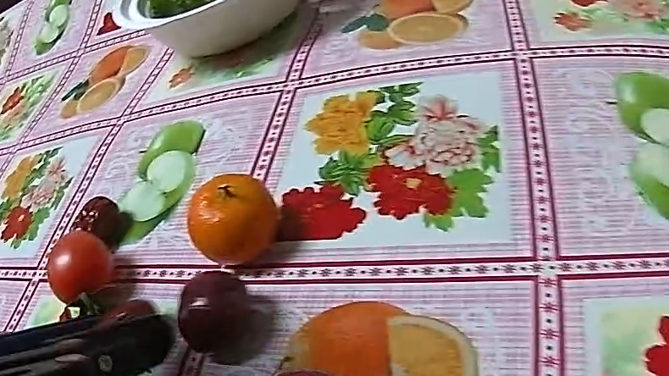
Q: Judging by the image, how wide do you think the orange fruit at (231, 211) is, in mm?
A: 35 millimeters wide.
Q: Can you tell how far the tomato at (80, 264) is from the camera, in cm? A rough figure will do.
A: Its depth is about 21 centimeters.
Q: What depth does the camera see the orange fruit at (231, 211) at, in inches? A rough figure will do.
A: Roughly 7 inches.
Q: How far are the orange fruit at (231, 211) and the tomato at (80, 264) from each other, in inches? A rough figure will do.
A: roughly 3 inches
